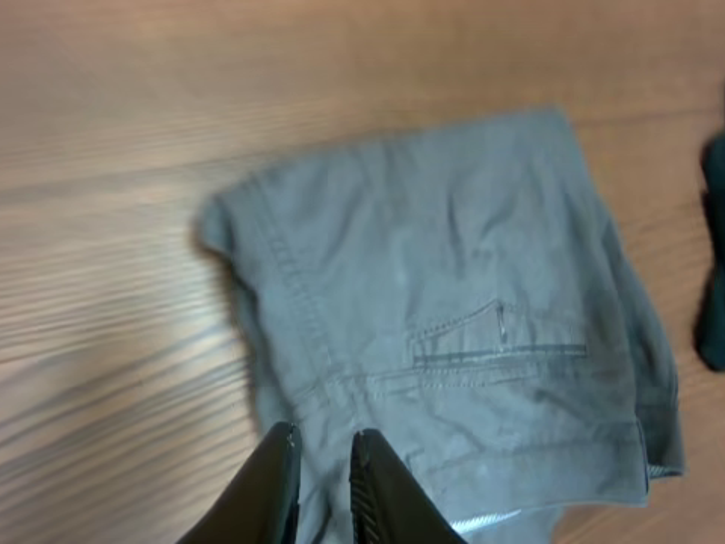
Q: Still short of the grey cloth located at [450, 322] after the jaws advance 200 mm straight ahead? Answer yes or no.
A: No
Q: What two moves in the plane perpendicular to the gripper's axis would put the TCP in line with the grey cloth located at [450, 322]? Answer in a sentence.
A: Move 67 mm to the right and 70 mm down.
